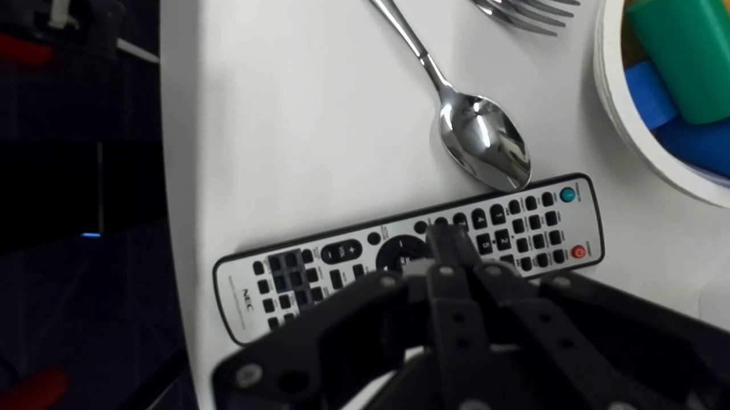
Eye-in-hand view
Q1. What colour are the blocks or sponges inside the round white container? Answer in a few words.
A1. Mostly green and blue

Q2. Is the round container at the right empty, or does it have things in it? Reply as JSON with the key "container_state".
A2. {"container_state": "has things in it"}

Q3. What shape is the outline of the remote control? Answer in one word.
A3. Rectangular

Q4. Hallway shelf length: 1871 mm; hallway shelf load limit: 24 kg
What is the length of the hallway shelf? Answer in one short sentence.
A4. The hallway shelf is 1871 mm long.

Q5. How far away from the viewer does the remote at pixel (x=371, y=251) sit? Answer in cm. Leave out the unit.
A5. 22.2

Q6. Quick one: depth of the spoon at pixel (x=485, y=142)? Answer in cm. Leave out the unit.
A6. 21.1

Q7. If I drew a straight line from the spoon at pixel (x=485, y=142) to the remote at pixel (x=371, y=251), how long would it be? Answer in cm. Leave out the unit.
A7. 8.1

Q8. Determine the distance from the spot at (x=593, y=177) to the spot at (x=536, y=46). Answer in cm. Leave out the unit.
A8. 8.0

